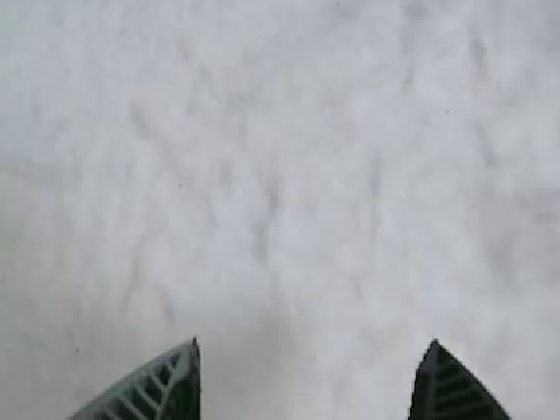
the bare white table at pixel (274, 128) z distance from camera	7.7 in
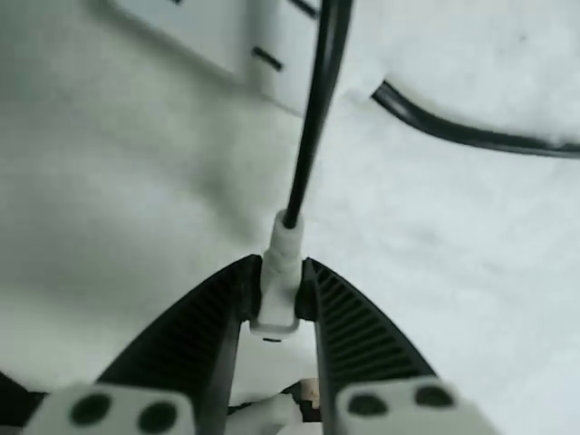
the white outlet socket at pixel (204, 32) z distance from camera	3.6 in
